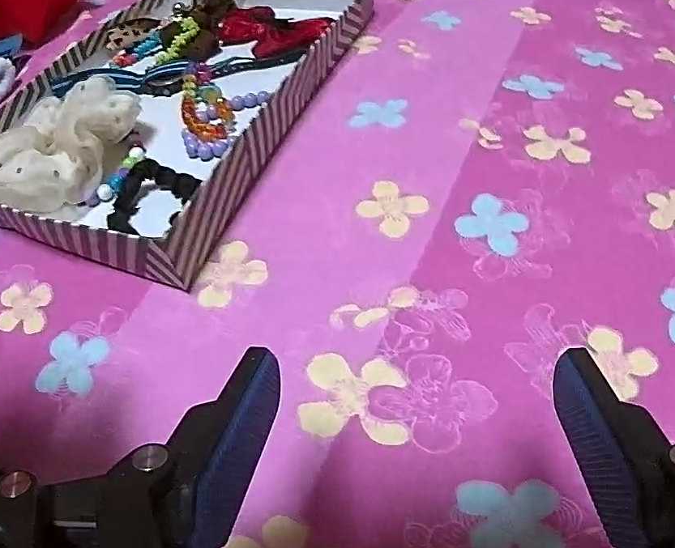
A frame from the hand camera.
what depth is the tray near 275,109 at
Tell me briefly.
Roughly 27.8cm from the viewpoint.
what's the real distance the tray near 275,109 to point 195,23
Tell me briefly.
About 18.7cm.
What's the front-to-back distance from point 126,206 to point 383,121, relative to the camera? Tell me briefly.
Close to 4.2cm.
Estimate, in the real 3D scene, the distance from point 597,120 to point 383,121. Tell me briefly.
Around 15.1cm.
